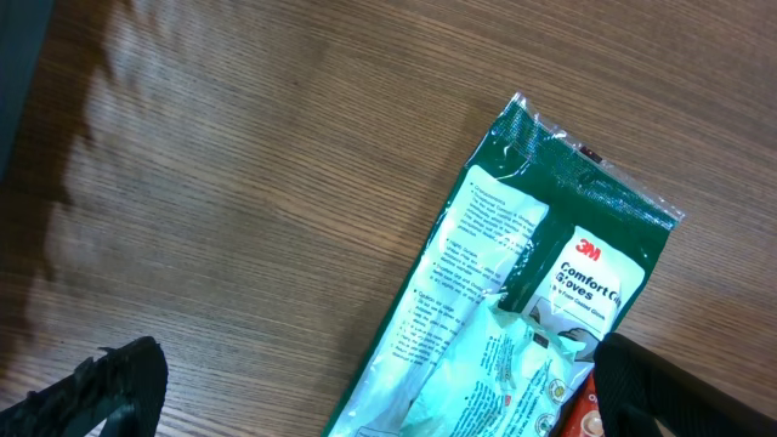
1. The packet seen at (543, 208), left of the hand or right of it?
right
2. Ignoring left-right and up-down, how far ahead of the fingers along the gripper's pointing direction is the packet seen at (543, 208) (m)? No need to be exact.
0.14
